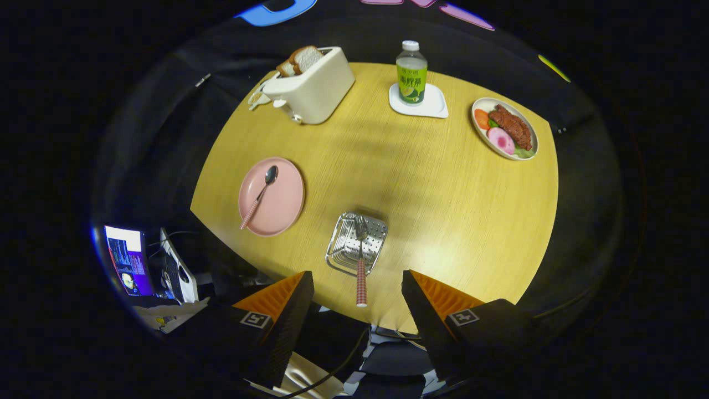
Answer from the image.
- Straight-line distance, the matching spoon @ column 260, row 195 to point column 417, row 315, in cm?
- 43.1 centimeters
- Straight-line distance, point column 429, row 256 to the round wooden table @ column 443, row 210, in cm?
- 10.1 centimeters
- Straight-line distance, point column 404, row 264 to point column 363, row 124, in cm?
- 35.7 centimeters
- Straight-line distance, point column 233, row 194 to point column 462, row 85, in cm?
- 76.2 centimeters
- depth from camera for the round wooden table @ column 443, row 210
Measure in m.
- 0.317 meters
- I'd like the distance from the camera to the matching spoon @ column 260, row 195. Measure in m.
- 0.400 meters
